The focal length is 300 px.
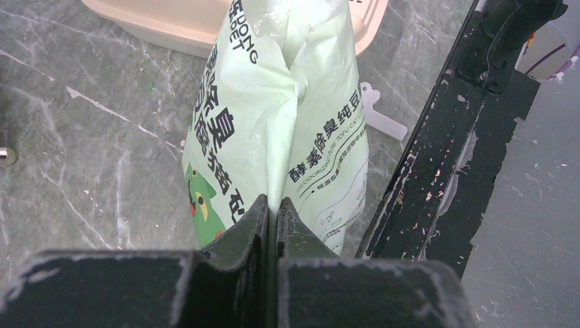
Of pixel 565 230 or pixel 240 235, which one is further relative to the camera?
pixel 565 230

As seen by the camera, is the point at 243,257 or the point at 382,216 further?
the point at 382,216

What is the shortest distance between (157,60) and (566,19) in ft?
1.955

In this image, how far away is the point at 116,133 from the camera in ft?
1.233

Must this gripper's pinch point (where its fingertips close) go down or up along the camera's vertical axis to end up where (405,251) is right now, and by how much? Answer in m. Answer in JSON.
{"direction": "down", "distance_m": 0.086}

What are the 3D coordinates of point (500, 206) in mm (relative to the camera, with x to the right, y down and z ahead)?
(266, 51, 368)

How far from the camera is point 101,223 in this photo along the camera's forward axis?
0.351 metres

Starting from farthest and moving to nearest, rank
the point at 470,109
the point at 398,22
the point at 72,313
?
the point at 398,22, the point at 470,109, the point at 72,313

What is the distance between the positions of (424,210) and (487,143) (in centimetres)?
12.8

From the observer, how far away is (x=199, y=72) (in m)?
0.399

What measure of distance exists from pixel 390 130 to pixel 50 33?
483 millimetres

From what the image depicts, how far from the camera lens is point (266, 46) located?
0.507 ft

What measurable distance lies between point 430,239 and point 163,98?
1.257ft

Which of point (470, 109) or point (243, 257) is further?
point (470, 109)

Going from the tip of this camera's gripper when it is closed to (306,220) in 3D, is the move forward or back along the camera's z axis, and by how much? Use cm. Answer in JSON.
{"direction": "forward", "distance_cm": 6.1}

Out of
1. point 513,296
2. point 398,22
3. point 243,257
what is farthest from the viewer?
point 398,22

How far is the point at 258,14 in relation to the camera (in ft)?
0.538

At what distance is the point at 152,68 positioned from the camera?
398 mm

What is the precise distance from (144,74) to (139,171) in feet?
0.443

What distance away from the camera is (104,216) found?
0.352m

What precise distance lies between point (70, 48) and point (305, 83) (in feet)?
1.348

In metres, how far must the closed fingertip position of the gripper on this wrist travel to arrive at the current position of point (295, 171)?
0.034

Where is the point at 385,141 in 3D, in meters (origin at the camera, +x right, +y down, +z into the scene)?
(0.126, -0.032, 0.386)

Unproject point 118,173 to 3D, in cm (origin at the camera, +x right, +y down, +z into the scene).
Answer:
(-21.2, 0.9, 36.5)

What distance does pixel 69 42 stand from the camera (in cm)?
40.2

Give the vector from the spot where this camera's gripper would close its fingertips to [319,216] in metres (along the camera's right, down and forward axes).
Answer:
(0.028, 0.020, 0.069)

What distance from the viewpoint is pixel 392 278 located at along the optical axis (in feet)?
0.107
